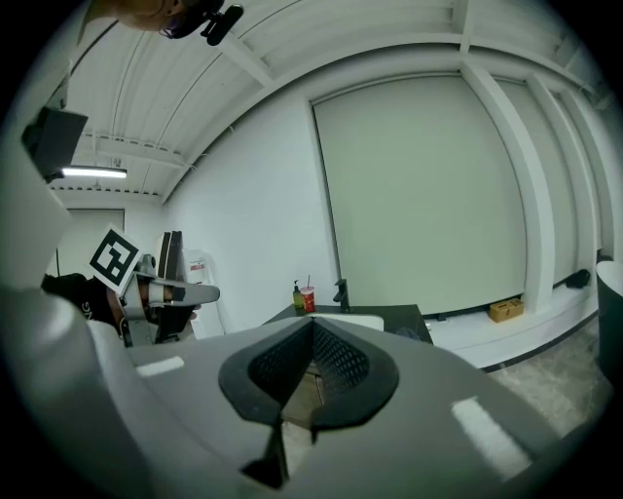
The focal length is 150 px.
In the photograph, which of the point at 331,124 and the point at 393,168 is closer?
the point at 393,168

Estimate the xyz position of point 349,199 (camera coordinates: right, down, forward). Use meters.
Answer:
(0.242, -0.334, 1.003)

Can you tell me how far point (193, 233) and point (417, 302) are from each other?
2719 millimetres

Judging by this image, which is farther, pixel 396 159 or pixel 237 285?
pixel 237 285

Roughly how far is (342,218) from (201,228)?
179.8cm

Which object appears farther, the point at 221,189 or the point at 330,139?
the point at 221,189

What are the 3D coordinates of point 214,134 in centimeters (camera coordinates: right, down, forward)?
(-122.5, -135.1, 129.2)

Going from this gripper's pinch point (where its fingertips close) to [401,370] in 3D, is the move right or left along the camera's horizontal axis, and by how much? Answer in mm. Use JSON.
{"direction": "right", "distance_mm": 40}

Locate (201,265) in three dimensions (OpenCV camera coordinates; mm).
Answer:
(-1362, 234, 1477)

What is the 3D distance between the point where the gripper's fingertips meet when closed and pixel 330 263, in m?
0.88

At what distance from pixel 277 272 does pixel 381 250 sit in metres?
0.79

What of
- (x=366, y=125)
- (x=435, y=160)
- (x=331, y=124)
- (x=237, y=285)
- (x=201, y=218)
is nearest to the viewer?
(x=435, y=160)

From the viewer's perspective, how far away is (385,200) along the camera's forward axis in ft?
2.97

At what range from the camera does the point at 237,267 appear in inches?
53.23

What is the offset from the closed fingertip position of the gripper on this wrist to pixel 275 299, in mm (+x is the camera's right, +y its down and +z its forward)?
(-333, 402, 1064)

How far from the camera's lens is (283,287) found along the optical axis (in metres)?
1.12

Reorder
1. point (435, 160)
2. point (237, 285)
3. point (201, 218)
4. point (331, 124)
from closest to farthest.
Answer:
point (435, 160), point (331, 124), point (237, 285), point (201, 218)

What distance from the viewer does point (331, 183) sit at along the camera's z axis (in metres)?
1.05

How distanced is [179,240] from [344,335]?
302.6 centimetres

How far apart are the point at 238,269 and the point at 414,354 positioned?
1553 millimetres

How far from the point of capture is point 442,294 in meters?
0.78

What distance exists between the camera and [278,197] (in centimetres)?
109.1

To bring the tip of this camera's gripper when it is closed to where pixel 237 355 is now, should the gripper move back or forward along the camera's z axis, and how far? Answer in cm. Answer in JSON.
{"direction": "back", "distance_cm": 5.7}

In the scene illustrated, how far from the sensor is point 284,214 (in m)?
1.08

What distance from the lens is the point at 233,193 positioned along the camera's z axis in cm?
132.2

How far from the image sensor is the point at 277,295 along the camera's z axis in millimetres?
1157

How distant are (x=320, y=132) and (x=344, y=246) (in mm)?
980
